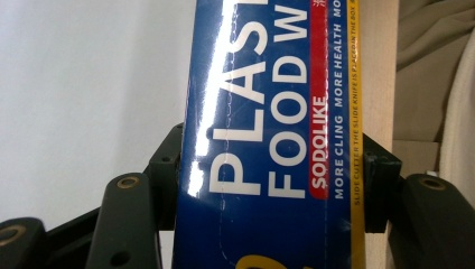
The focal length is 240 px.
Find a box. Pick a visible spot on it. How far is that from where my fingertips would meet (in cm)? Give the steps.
Where the fingertips would meet: pixel (259, 138), depth: about 11.2 cm
Box: pixel (269, 214), depth: about 6.5 cm
Forward = object depth - fingertip depth = 6.5 - 11.2 = -4.7 cm
Right of the fingertips: about -0.1 cm
Down from the fingertips: about 2.0 cm
Distance = sqrt(forward^2 + right^2 + down^2) = sqrt((-4.7)^2 + (-0.1)^2 + 2.0^2) = 5.1 cm
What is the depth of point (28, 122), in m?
0.16
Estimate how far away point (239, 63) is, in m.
0.07
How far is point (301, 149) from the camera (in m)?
0.07
